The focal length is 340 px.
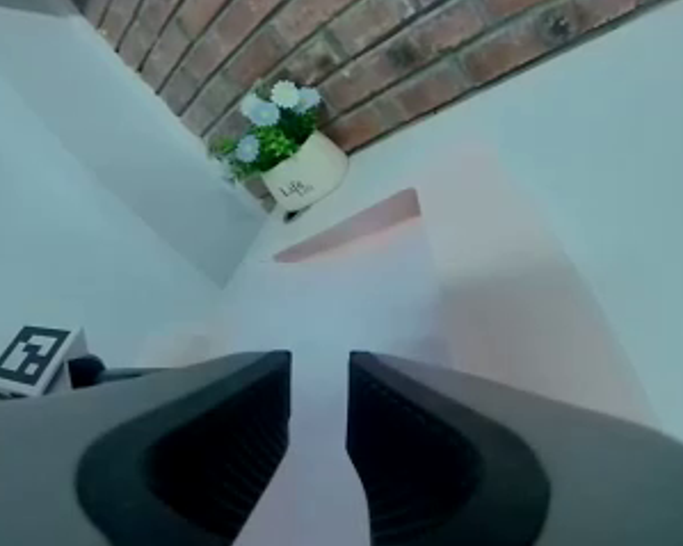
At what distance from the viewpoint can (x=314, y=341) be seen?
30.6 cm

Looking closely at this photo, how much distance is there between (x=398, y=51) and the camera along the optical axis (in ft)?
1.192

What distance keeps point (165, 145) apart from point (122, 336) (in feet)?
1.198

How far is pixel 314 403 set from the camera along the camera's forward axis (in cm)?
26.2

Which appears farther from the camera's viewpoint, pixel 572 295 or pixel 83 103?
pixel 83 103

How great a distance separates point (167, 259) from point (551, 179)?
57.8cm

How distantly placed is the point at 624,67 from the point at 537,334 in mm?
294

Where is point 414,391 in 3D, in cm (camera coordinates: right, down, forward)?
(1.8, 3.0, 8.8)

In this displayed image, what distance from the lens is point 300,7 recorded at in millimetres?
348

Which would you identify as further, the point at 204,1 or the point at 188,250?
the point at 188,250

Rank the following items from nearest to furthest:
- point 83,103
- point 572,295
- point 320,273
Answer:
point 572,295 < point 320,273 < point 83,103

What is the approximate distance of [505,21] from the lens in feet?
0.974

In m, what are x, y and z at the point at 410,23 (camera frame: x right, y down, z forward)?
(0.085, -0.285, 0.332)

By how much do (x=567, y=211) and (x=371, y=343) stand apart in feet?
0.550

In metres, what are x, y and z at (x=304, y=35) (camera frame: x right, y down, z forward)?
(-0.046, -0.306, 0.378)

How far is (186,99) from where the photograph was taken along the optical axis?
52.6 cm

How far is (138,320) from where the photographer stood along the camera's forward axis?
1.910 feet

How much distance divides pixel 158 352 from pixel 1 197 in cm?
41.4

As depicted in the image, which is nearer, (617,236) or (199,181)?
(617,236)

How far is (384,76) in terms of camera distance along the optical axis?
396mm

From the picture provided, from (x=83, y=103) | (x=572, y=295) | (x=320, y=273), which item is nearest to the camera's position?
(x=572, y=295)

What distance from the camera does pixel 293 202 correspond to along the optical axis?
489 mm

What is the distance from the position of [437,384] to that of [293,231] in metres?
0.405
